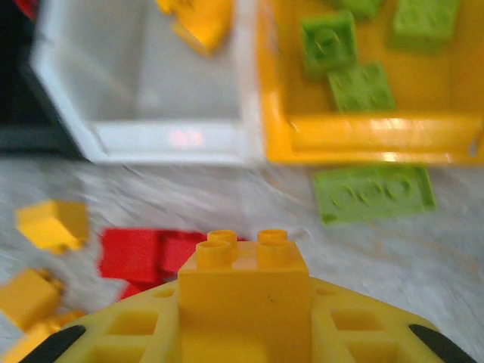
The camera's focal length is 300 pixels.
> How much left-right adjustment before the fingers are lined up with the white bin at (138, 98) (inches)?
3.2 in to the left.
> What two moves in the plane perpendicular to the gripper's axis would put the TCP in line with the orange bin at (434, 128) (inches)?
3.7 in to the right, 1.4 in up.
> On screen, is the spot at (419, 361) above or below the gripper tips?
Below.
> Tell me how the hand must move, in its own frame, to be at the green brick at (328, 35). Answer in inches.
2.1 in to the right, 3.0 in up, 5.3 in forward.
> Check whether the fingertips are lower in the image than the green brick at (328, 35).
Yes.
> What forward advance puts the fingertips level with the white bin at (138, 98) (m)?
0.168 m.
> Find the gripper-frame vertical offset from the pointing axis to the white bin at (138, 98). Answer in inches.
1.3 in up.
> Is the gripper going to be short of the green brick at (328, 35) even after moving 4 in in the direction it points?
Yes.
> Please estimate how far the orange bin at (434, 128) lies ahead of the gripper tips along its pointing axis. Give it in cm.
7.1 cm.
